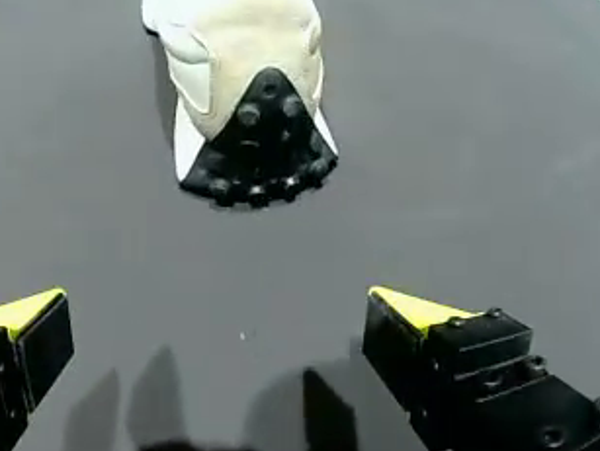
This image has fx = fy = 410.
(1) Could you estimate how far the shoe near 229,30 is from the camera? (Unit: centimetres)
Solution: 15.3
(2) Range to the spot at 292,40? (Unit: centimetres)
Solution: 15.9
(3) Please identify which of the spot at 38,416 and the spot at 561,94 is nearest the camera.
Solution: spot at 38,416
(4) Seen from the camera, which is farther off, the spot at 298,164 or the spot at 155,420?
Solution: spot at 298,164
